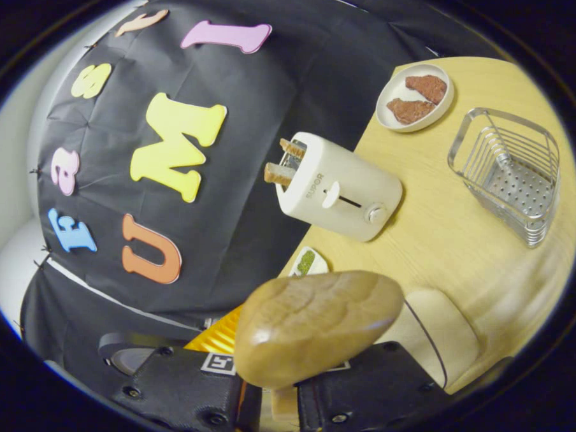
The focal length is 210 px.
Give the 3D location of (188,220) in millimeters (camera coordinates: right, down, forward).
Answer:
(-357, 17, 683)

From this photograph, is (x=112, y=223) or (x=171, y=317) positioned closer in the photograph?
(x=112, y=223)

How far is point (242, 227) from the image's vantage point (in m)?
0.699

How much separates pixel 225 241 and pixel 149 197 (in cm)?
35.2

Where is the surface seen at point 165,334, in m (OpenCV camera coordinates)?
(-0.556, 0.630, 0.678)

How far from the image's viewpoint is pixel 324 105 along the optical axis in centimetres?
53.2

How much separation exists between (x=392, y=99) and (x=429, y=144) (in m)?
0.198

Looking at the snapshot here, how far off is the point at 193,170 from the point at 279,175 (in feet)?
1.423

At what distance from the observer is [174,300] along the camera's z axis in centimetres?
77.5

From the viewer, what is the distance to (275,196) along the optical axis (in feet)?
2.164

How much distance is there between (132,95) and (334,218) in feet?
2.776

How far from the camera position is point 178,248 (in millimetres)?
710

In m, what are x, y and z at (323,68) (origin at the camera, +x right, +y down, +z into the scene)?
(0.120, -0.514, 0.469)

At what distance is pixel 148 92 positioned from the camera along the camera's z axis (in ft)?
1.566

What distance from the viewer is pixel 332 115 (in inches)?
21.57

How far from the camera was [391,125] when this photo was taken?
0.350 m

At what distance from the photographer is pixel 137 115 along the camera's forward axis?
20.23 inches

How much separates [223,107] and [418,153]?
1.813 feet

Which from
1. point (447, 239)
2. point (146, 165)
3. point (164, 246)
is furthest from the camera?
point (164, 246)

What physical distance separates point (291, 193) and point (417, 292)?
0.231 metres

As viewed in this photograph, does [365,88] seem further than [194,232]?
No

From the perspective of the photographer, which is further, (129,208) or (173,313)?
(173,313)

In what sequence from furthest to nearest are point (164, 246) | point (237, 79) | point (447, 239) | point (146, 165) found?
1. point (164, 246)
2. point (146, 165)
3. point (237, 79)
4. point (447, 239)
